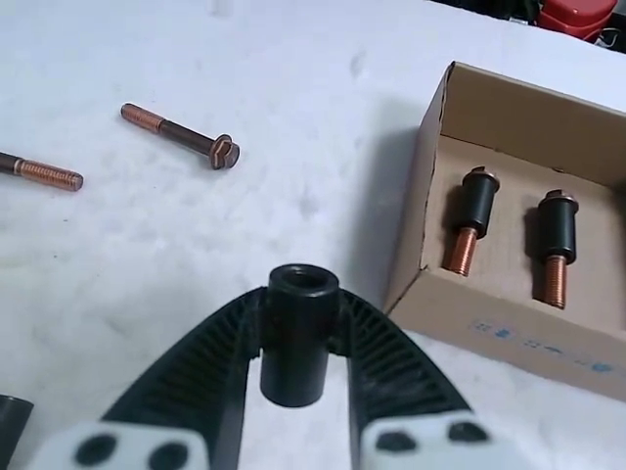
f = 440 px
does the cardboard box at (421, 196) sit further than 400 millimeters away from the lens No.
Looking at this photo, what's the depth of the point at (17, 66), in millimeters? I'd estimate 264 millimeters.
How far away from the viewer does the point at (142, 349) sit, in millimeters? Maybe 183 millimeters.
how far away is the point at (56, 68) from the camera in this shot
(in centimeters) Roughly 26.7 centimeters.
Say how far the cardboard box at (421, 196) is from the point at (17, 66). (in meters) Looks like 0.251 meters.
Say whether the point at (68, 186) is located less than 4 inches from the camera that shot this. No.
